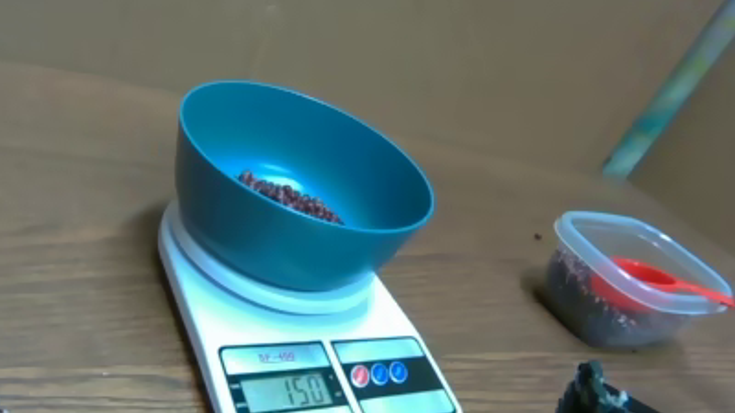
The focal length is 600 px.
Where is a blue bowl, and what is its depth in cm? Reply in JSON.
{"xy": [261, 129], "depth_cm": 44.1}
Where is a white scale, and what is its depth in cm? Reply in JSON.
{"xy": [326, 384], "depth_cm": 32.7}
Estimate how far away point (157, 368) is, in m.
0.32
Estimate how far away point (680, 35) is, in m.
0.88
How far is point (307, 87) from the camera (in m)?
0.70
